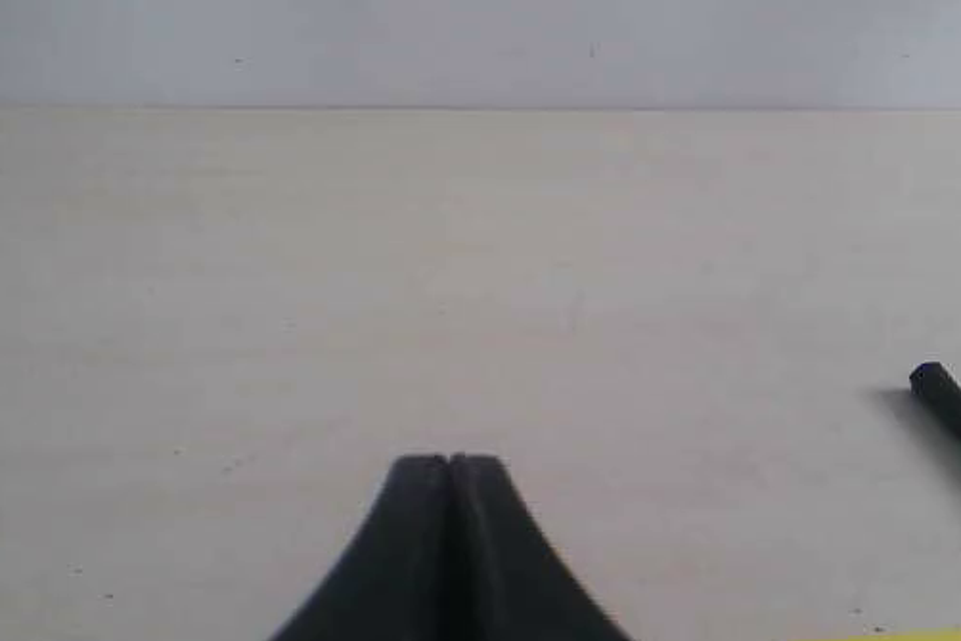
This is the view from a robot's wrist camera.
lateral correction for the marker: 21.4 cm right
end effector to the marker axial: 27.3 cm
